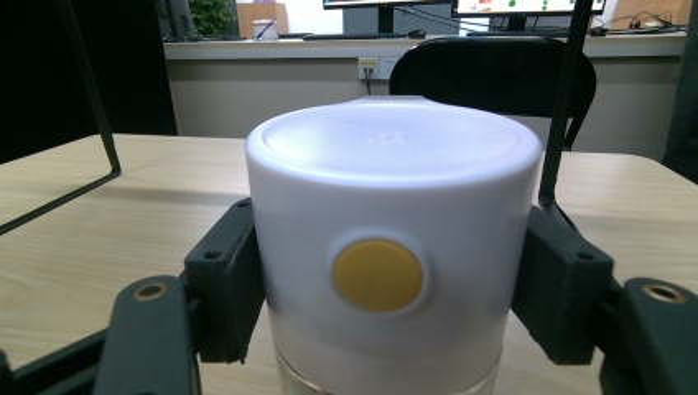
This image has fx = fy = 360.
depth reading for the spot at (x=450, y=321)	0.066 meters
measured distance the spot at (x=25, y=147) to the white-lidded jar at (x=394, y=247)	1.621 meters
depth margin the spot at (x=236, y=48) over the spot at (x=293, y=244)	1.433 meters
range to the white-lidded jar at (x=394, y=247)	0.058 meters
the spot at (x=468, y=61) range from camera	0.758 meters
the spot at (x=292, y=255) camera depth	0.067 meters
